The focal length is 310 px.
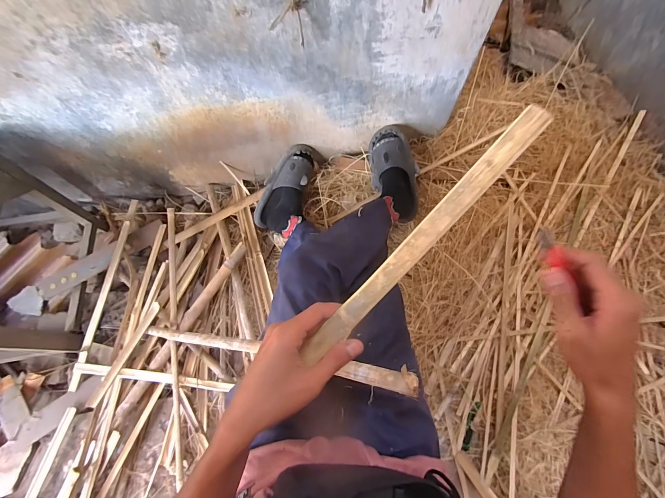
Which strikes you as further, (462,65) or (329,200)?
(329,200)

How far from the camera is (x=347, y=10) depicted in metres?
0.612

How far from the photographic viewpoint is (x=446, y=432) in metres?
0.801

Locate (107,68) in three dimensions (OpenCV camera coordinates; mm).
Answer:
(-458, -367, 631)

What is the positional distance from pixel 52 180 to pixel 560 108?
1587 millimetres

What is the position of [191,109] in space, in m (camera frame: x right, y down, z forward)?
(-0.347, -0.345, 0.763)

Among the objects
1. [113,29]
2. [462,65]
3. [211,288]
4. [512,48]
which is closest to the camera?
[113,29]

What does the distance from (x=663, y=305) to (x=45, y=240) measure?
6.332 ft

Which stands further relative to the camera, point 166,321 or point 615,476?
point 166,321

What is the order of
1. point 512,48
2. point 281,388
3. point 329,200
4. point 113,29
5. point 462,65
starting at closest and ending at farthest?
point 281,388
point 113,29
point 462,65
point 329,200
point 512,48

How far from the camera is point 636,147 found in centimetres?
100.4

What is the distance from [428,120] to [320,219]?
45.7 centimetres

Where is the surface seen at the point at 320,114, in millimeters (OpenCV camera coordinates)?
(-32, -374, 860)

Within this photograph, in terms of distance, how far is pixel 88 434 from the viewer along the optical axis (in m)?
0.793

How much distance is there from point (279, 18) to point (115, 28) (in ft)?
0.985

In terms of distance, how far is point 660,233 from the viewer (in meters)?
0.933

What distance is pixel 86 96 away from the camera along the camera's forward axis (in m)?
0.683

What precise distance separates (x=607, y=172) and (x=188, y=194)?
140.9 cm

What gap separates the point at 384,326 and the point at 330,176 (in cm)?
58.5

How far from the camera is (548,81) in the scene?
41.97 inches

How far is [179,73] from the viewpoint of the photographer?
673 mm

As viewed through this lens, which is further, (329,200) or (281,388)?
(329,200)

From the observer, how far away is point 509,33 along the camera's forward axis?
1188mm
